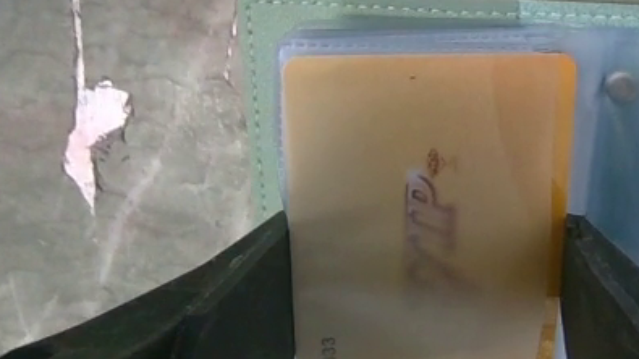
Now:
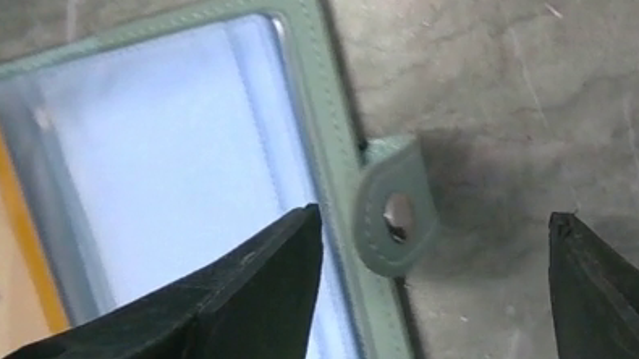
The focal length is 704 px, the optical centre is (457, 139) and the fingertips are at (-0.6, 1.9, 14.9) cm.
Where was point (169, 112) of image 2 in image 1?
out of view
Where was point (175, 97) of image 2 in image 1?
out of view
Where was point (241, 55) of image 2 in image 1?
out of view
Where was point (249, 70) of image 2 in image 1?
out of view
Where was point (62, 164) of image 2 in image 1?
out of view
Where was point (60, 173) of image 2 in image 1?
[632, 155]
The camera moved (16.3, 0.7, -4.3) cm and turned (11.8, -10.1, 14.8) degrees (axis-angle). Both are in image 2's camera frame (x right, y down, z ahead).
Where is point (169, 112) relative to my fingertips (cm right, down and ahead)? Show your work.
Match in image 1: out of view, so can't triangulate
Depth ~ 16.7 cm
Right of the camera = (x - centre x) * depth / focal length = (169 - 457) * 16.7 / 704 = -6.8 cm
Down from the camera = (y - centre y) * depth / focal length = (112 - 139) * 16.7 / 704 = -0.6 cm
From the fingertips = (right, down, depth) - fingertips = (-6.8, -0.6, 16.7) - (-0.6, 1.9, 14.9) = (-6.2, -2.5, 1.8) cm
Between the fingers? no
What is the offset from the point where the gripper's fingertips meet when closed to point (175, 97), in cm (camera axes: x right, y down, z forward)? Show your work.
Match in image 1: out of view, so can't triangulate
Depth ~ 16.6 cm
Right of the camera = (x - centre x) * depth / focal length = (175 - 457) * 16.6 / 704 = -6.6 cm
Down from the camera = (y - centre y) * depth / focal length = (97 - 139) * 16.6 / 704 = -1.0 cm
From the fingertips = (right, down, depth) - fingertips = (-6.6, -1.0, 16.6) - (-0.6, 1.9, 14.9) = (-6.0, -2.9, 1.7) cm
Between the fingers? no
